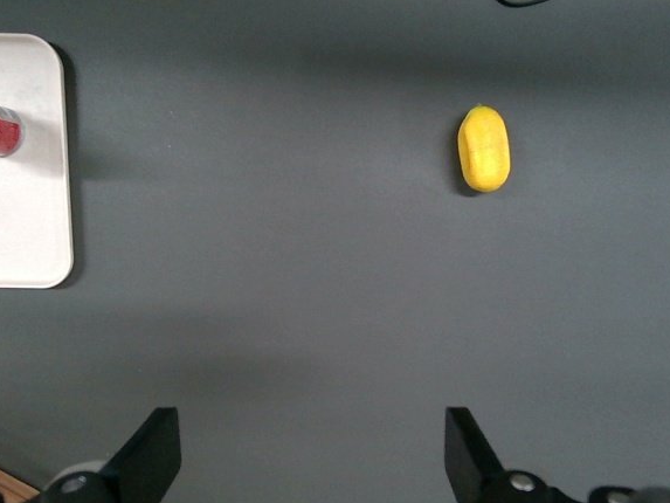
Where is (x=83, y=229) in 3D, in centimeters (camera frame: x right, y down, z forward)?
(-27.4, -2.4, 48.9)

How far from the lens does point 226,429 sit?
1.678ft

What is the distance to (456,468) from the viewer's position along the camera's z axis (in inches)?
4.71

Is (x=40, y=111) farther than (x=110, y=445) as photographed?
No

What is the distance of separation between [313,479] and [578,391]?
1.066 feet

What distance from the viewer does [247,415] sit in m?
0.511

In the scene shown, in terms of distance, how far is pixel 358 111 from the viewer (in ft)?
1.594

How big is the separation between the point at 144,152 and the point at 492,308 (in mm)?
419

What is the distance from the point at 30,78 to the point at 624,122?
63.8 centimetres

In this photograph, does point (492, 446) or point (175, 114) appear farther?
point (492, 446)

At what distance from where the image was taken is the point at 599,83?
0.489 meters

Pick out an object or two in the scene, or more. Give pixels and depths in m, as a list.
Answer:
- tray [14,226]: 0.486 m

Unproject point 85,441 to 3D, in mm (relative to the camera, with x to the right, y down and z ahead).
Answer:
(-286, 219, 508)

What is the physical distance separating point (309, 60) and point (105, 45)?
214 mm

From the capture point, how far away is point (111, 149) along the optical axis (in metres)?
0.483

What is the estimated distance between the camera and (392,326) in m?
0.506

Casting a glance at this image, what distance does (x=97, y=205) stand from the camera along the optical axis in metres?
0.487
